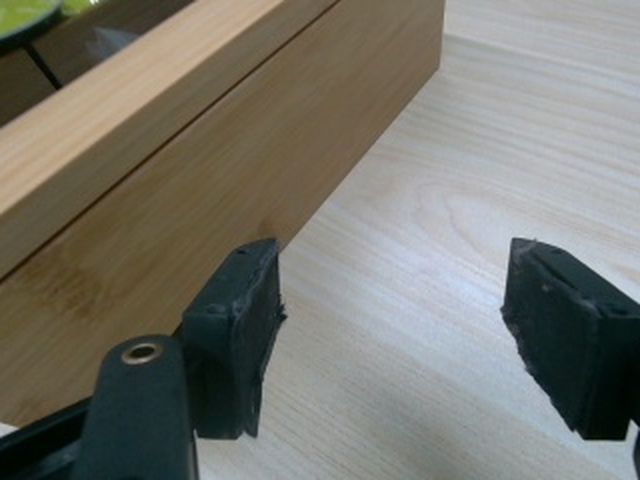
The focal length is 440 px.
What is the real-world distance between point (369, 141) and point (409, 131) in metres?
0.02

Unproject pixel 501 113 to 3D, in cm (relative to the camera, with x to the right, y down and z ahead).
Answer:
(9.0, -6.3, 20.8)

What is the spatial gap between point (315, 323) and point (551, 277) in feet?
0.32

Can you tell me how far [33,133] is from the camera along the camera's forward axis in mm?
101

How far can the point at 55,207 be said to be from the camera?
0.10m

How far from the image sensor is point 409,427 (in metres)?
0.13

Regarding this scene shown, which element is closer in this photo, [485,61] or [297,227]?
[297,227]

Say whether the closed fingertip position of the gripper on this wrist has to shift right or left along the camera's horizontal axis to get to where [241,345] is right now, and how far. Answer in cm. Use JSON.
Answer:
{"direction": "left", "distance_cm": 3.1}

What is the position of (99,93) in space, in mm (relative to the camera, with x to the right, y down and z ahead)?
(-52, -35, 107)

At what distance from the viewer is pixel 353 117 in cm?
18.1

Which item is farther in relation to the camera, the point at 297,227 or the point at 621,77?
the point at 621,77

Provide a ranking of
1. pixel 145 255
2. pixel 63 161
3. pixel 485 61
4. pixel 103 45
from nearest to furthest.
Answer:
pixel 63 161 → pixel 145 255 → pixel 103 45 → pixel 485 61

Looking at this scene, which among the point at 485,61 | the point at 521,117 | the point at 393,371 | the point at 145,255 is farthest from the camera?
the point at 485,61

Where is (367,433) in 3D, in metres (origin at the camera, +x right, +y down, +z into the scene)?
(0.015, 0.060, 0.135)

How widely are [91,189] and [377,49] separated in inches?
4.87

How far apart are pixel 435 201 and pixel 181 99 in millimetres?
113

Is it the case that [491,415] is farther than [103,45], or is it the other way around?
[103,45]

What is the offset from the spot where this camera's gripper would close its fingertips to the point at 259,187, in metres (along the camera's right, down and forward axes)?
(-0.038, -0.024, 0.038)

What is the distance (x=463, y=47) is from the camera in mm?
243

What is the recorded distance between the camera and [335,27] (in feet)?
0.48

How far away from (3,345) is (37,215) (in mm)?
31

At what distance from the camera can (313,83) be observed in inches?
5.88

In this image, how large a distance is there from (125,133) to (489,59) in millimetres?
206

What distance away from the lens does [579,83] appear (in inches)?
8.37

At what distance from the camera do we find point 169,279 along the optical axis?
0.437 ft

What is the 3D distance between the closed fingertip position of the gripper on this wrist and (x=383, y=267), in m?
0.06

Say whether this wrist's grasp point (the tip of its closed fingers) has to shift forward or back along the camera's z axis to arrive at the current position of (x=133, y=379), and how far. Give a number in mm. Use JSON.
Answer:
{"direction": "back", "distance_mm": 50}
